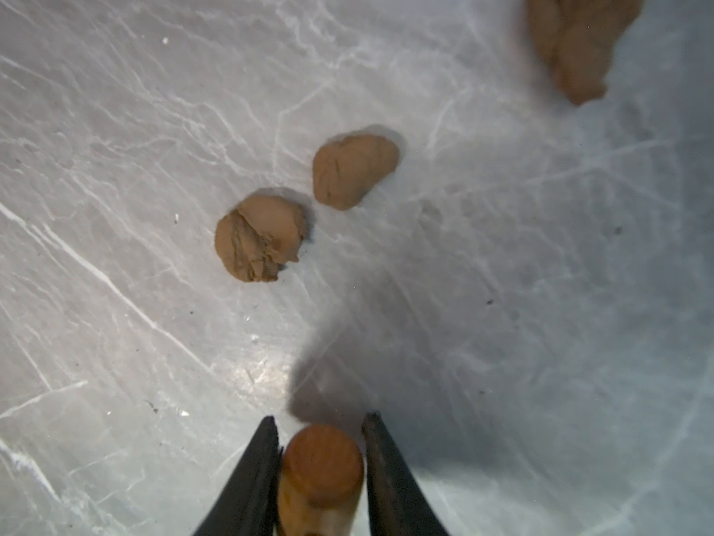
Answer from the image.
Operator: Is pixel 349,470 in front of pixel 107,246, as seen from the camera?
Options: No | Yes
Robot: Yes
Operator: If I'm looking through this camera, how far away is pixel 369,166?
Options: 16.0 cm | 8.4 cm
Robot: 8.4 cm
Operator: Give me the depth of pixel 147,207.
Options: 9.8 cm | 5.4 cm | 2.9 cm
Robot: 9.8 cm
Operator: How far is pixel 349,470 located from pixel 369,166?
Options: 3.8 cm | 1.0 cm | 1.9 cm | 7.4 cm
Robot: 7.4 cm
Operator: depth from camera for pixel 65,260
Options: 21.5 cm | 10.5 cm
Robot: 10.5 cm
